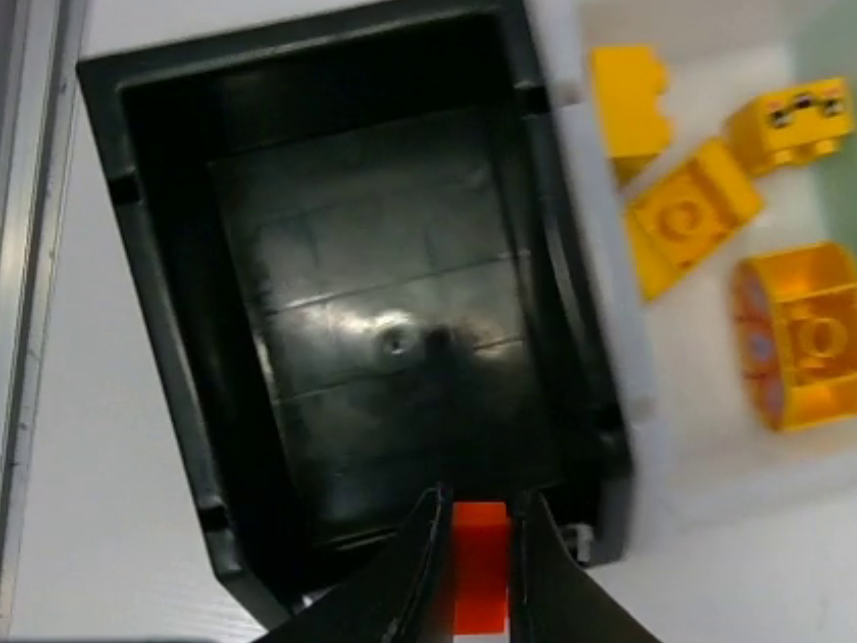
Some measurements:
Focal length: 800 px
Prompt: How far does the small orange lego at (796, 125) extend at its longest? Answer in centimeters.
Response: 4.1 centimeters

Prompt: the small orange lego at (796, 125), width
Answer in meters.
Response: 0.027 meters

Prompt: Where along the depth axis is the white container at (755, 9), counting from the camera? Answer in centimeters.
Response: 24.9 centimeters

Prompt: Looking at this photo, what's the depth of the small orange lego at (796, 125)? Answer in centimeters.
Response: 26.9 centimeters

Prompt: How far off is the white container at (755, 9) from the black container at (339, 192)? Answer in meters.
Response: 0.151 meters

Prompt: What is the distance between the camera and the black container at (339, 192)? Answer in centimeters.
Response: 28.4 centimeters

